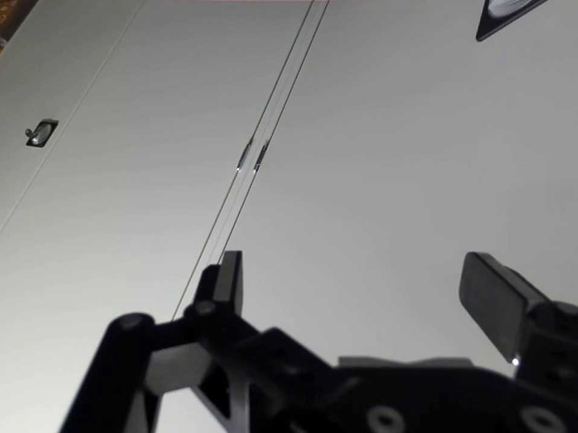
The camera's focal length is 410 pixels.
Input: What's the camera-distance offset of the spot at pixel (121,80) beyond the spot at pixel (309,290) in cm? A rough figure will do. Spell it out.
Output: Forty-six centimetres
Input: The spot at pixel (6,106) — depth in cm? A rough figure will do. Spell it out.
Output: One hundred thirty-one centimetres
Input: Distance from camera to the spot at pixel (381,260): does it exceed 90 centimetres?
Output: Nope
